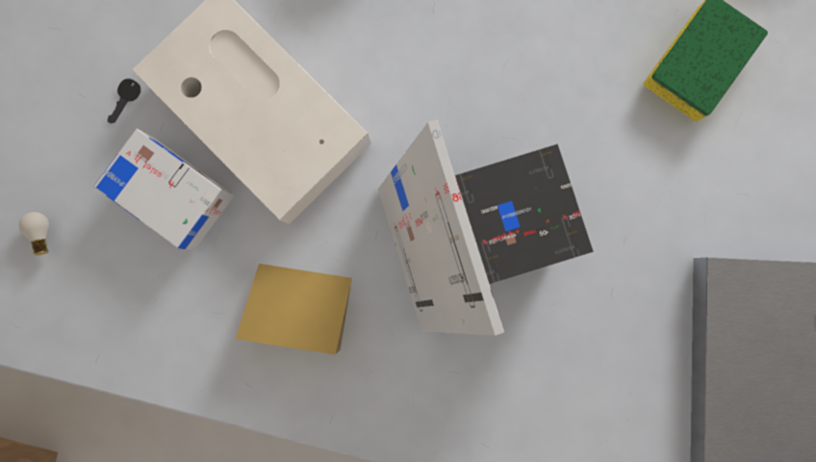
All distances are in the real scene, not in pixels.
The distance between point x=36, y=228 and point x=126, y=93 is 139 millimetres.
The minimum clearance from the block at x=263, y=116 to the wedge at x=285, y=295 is 38 millimetres.
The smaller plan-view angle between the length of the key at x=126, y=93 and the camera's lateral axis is 60 degrees.
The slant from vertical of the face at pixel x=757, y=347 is 90 degrees.
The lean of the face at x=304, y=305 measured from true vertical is 61 degrees.
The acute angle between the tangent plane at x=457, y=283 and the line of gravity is 12 degrees.
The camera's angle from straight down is 4 degrees.
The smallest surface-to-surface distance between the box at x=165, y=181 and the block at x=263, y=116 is 16 millimetres.
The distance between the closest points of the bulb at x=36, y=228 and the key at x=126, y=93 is 97 millimetres.
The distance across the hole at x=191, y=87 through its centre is 18 millimetres.
